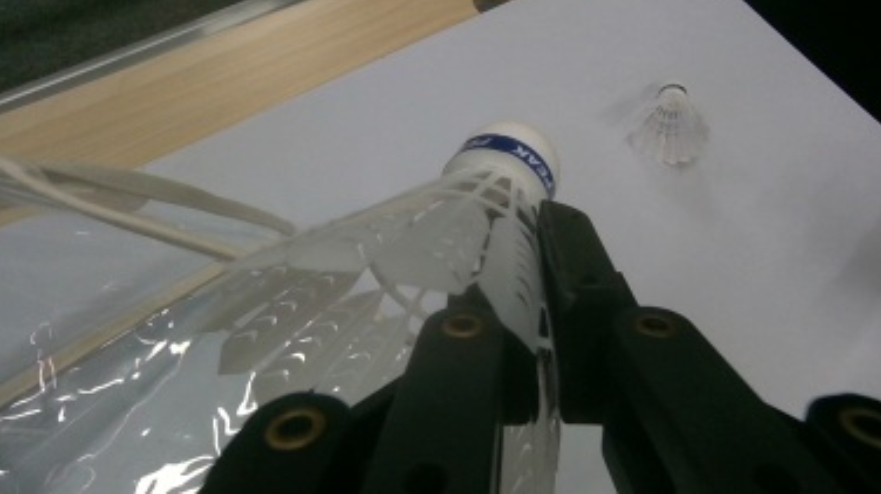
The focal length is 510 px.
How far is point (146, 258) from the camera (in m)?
0.326
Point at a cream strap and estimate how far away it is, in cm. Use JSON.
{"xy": [50, 181], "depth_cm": 16.0}
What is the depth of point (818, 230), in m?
0.458
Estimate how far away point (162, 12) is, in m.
1.185
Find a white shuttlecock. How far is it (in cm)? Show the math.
Position in the image: (668, 136)
Endpoints: (644, 109), (701, 142)
Apparent span = √((701 − 644)² + (142 − 109)²) = 66 px
True span ≈ 5.9 cm
Depth = focal length × true span / apparent span = 510 × 5.9 / 66 = 45.6 cm
